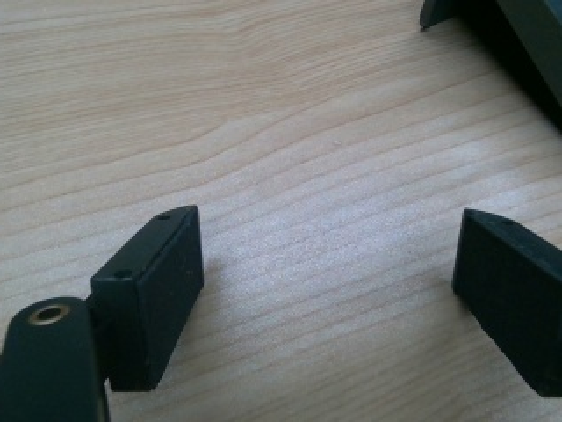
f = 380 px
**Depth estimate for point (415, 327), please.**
4in.

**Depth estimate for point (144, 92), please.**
6in.

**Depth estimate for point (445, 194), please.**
5in.

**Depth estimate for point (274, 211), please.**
5in.

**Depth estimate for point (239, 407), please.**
4in.

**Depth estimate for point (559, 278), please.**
2in.

